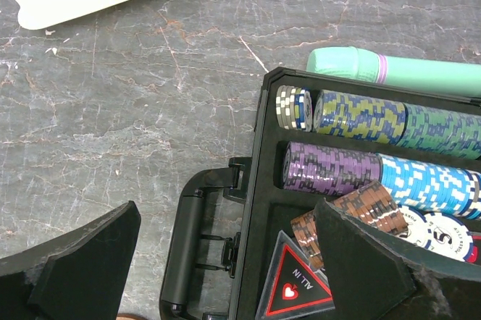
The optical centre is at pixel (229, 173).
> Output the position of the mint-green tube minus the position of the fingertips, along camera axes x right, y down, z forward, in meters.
(0.212, -0.110, 0.154)
